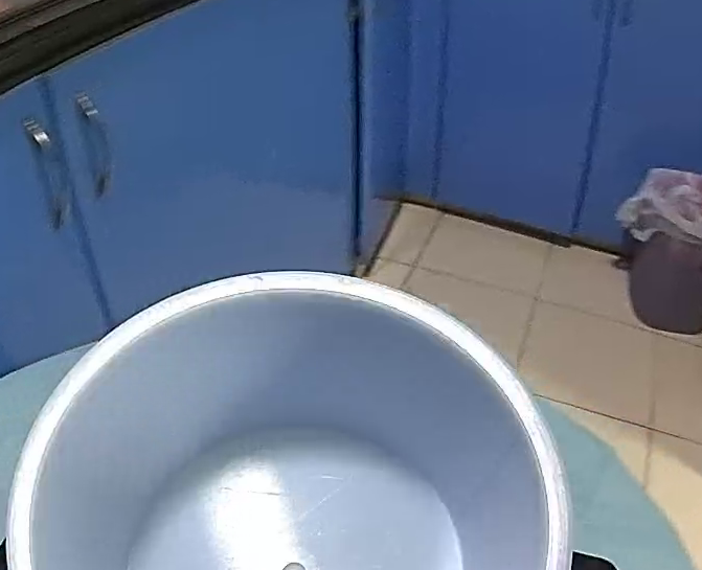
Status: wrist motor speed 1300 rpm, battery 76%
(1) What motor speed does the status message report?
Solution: 1300 rpm
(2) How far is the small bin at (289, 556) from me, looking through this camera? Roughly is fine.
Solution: Around 12cm
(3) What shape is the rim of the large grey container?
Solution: Round
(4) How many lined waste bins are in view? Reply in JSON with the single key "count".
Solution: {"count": 1}
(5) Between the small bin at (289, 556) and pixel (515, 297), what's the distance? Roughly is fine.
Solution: Around 140cm
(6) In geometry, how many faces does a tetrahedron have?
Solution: Four faces
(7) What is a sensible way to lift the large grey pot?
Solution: By both side handles, keeping it level
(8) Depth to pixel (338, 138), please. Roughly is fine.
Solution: Around 120cm
